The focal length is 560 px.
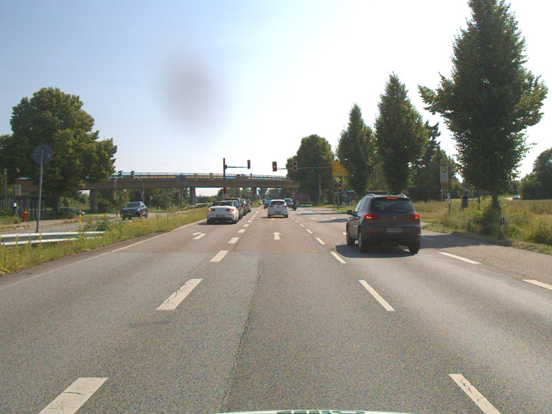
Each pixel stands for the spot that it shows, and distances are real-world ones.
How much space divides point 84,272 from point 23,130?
2414 inches

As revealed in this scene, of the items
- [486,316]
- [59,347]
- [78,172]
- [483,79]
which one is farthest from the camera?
[78,172]

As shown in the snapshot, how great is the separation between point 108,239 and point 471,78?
18.0m

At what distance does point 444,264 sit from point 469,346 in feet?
26.6

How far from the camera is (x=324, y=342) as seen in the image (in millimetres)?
6013

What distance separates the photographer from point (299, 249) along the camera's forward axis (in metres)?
17.5

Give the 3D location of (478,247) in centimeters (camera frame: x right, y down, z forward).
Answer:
(676, 131, 1843)

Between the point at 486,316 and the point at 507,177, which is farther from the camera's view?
the point at 507,177

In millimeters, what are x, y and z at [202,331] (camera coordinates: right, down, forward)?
(-858, 1386, 6548)

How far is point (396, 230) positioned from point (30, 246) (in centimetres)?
965

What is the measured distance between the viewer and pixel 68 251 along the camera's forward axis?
51.0ft

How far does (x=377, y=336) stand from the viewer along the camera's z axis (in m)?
6.36

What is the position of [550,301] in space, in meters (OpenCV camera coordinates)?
(4.33, 1.42, 8.67)

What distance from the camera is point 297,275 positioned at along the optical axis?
11.5m

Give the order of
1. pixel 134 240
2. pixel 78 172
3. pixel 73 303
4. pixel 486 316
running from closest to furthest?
pixel 486 316
pixel 73 303
pixel 134 240
pixel 78 172

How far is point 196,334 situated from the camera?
21.0 feet

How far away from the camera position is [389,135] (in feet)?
151

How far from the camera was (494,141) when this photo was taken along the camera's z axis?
2496cm

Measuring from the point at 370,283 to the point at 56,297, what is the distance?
5450mm

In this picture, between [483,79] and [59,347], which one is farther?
[483,79]

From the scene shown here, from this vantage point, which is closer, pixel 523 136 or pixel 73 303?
pixel 73 303

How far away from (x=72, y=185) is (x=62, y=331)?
65.2 meters

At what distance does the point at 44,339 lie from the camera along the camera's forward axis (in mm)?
6263
